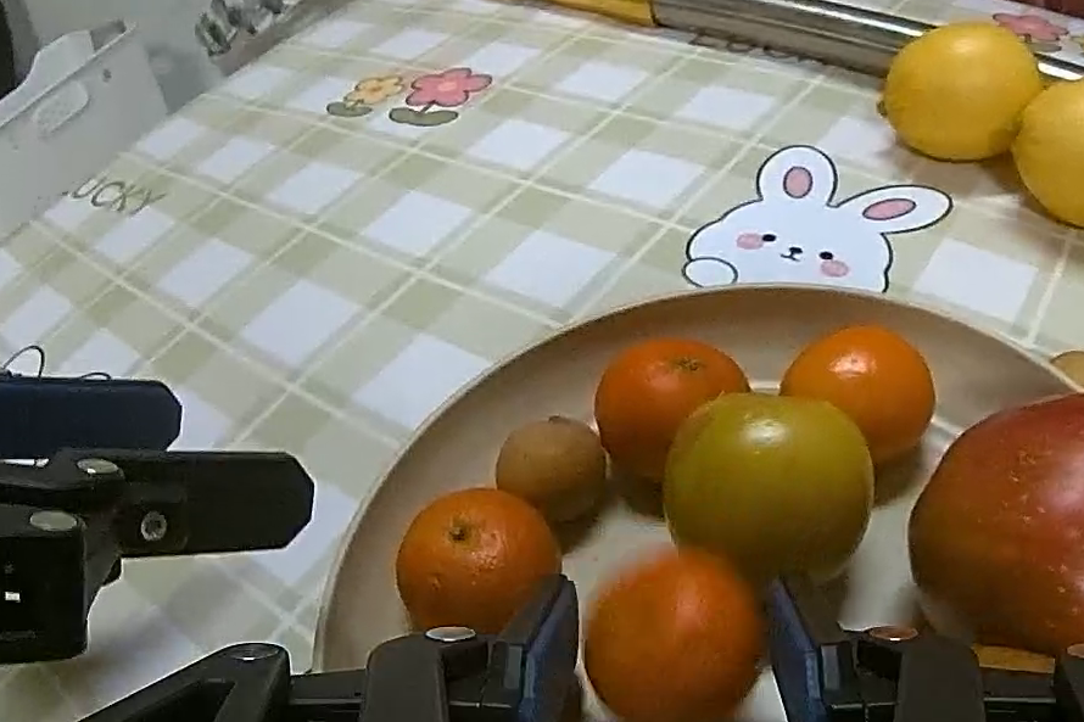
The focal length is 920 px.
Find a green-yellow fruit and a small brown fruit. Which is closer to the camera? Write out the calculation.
Green-yellow fruit: pixel (769, 486), depth ≈ 18.3 cm
Small brown fruit: pixel (552, 462), depth ≈ 21.6 cm
Compare the depths: 18.3 < 21.6
Closer: green-yellow fruit
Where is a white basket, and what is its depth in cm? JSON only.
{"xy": [46, 127], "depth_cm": 93.4}
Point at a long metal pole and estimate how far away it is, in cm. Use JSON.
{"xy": [775, 11], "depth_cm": 40.0}
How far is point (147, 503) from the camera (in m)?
0.14
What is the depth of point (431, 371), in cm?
28.1
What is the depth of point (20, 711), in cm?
19.8
